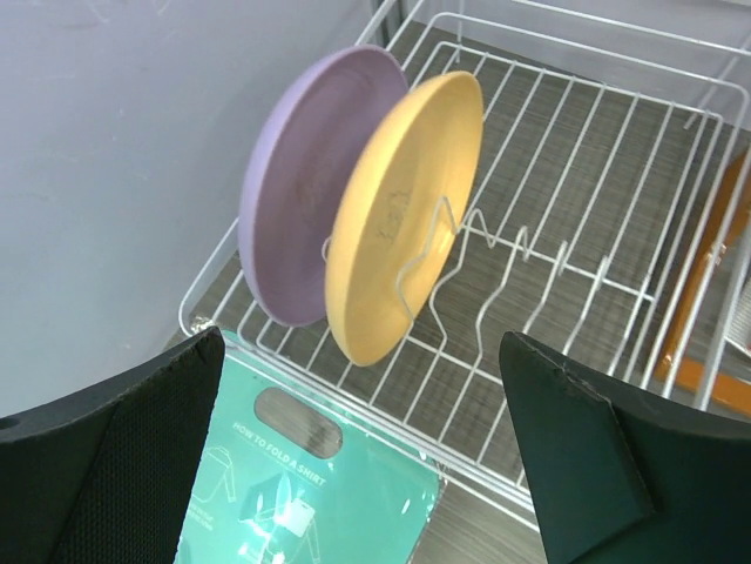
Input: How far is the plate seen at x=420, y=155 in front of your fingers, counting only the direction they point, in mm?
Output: 184mm.
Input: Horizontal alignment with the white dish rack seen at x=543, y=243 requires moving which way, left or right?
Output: Right.
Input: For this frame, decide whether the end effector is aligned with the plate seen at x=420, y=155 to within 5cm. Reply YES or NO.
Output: NO.
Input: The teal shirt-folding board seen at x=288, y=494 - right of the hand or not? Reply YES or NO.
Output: NO.
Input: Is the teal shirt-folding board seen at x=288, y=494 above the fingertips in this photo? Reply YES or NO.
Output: NO.
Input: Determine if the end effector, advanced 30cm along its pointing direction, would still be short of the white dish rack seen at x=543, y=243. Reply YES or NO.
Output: NO.
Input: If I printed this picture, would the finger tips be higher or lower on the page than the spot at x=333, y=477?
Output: Higher.
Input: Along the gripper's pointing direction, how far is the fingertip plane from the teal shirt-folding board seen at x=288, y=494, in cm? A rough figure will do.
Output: 2cm.
